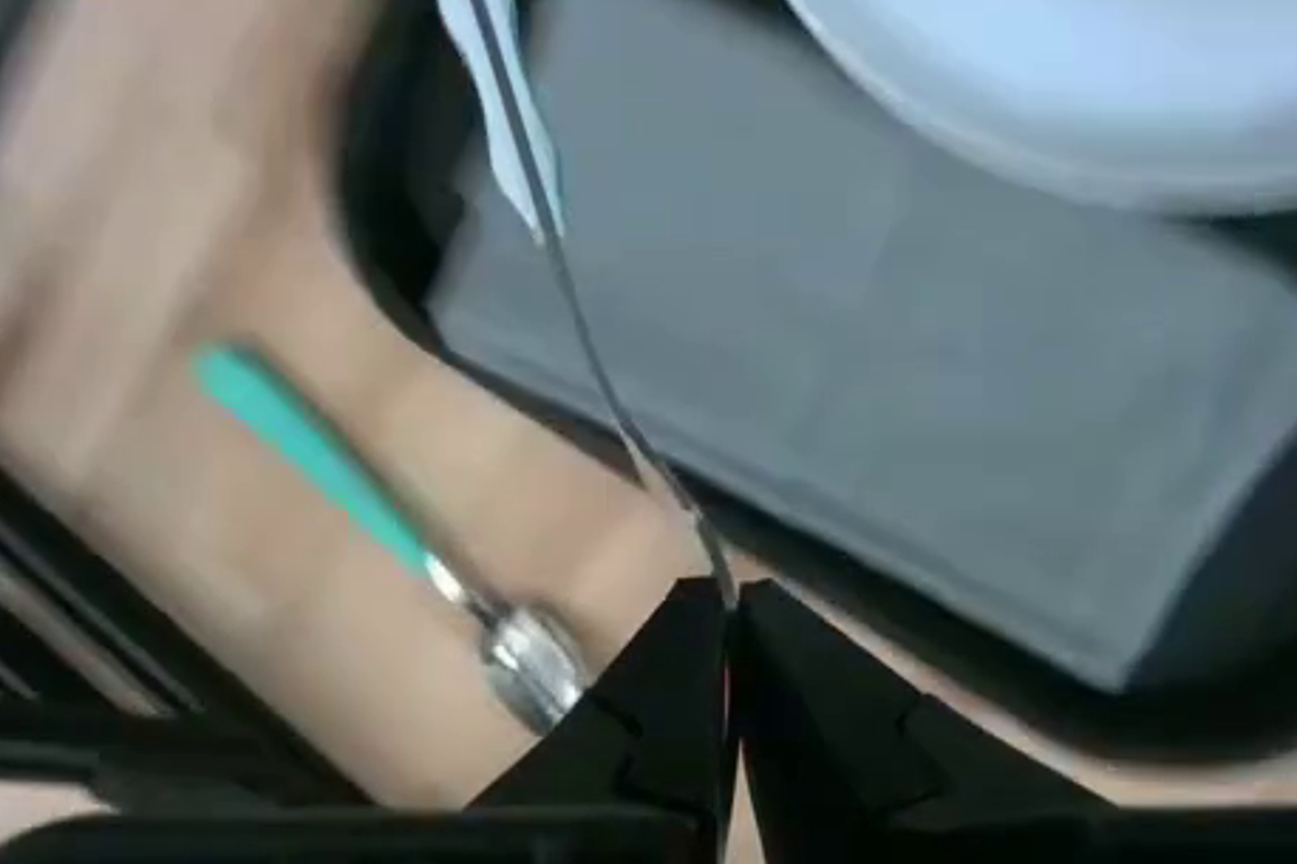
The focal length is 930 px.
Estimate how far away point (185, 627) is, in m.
0.36
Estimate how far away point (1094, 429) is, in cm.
26.0
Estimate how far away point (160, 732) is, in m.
0.33
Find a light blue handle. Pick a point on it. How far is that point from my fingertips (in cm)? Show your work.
Where the fingertips would meet: at (749, 629), depth ≈ 10.9 cm
Light blue handle: at (242, 381), depth ≈ 32.4 cm
Ahead = object depth − fingertip depth = 32.4 − 10.9 = 21.5 cm
Right of the fingertips ≈ -15.8 cm
Down from the fingertips ≈ -5.0 cm
Distance = √(ahead² + right² + down²) = √(21.5² + (-15.8)² + (-5.0)²) = 27.1 cm
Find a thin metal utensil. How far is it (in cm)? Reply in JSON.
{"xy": [530, 655], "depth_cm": 32.1}
